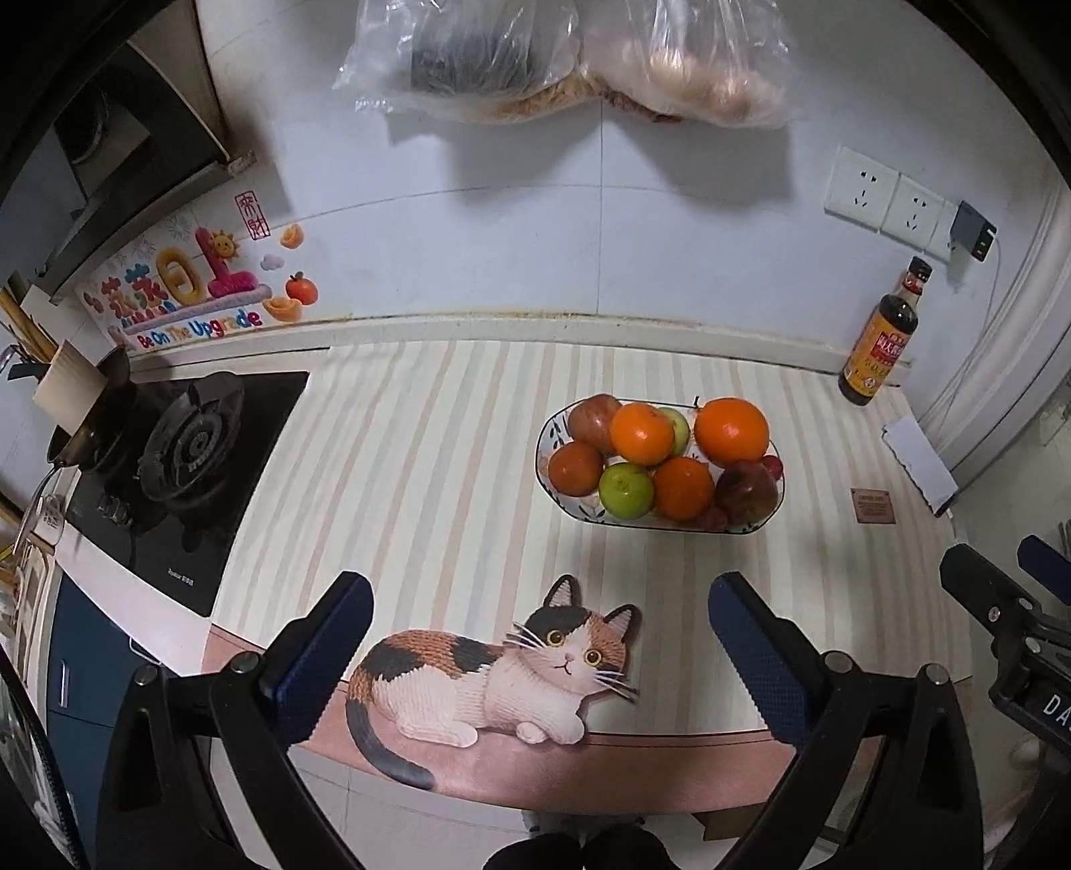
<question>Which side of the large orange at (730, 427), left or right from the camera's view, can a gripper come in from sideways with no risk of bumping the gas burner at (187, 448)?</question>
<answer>Right</answer>
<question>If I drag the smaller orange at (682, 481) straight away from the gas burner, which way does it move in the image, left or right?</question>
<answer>Right</answer>
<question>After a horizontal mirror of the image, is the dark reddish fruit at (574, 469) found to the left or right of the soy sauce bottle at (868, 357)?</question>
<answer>Right</answer>
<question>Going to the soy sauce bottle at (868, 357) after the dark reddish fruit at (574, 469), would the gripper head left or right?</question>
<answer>Right</answer>
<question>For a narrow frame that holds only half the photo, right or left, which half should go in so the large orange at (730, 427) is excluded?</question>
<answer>Left</answer>
